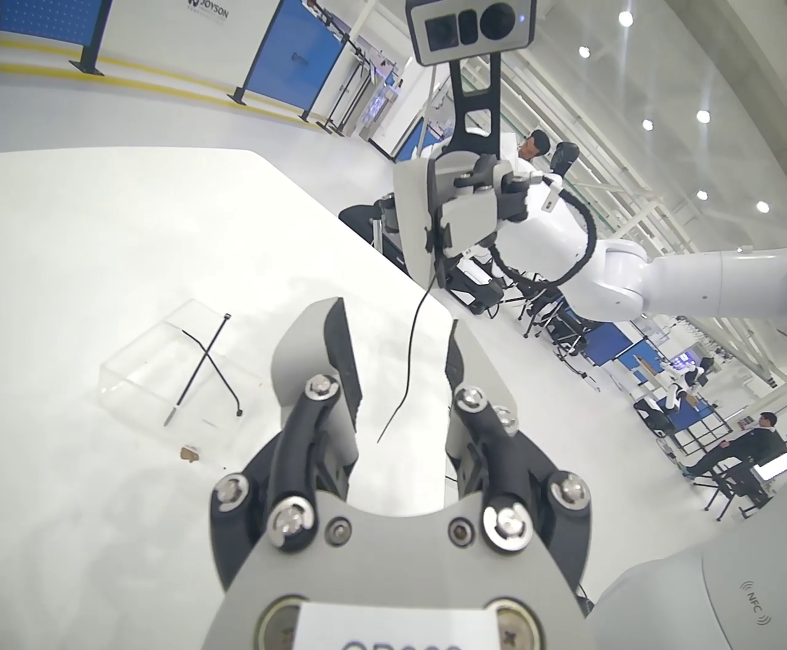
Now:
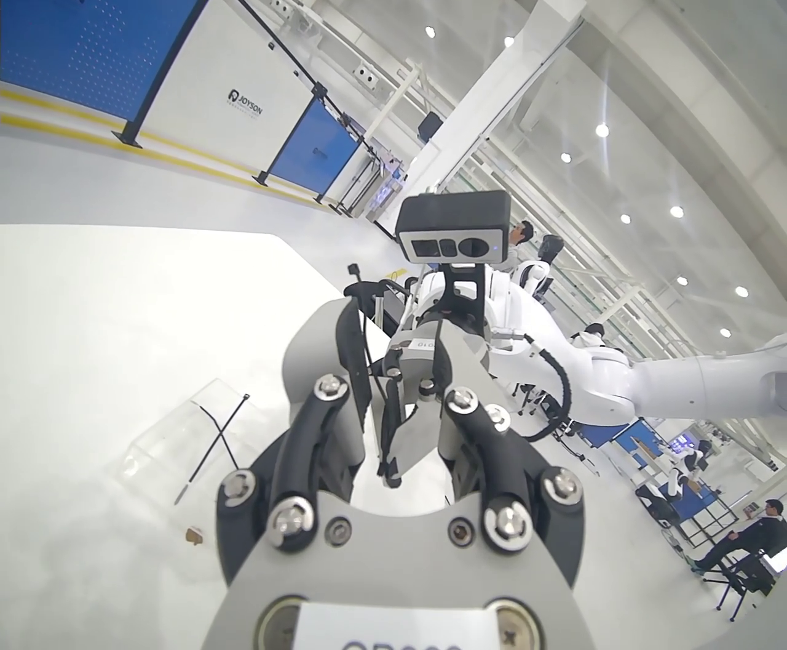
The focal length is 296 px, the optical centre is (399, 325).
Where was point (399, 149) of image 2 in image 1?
[391, 49]
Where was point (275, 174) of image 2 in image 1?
[252, 89]
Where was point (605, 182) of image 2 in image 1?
[626, 81]
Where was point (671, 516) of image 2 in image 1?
[667, 427]
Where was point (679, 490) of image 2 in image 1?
[676, 403]
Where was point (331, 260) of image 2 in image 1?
[322, 183]
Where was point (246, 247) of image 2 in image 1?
[218, 166]
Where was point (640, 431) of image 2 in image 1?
[644, 350]
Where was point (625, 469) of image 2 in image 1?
[625, 385]
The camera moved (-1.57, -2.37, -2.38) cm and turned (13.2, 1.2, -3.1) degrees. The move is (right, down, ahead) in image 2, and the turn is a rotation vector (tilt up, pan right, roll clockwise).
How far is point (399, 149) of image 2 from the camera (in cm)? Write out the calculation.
In image 1: (391, 49)
Lens distortion: too large to triangulate
Estimated depth ≈ 501.6 cm
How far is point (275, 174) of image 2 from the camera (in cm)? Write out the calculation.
In image 1: (252, 89)
Lens distortion: too large to triangulate
Estimated depth ≈ 322.5 cm
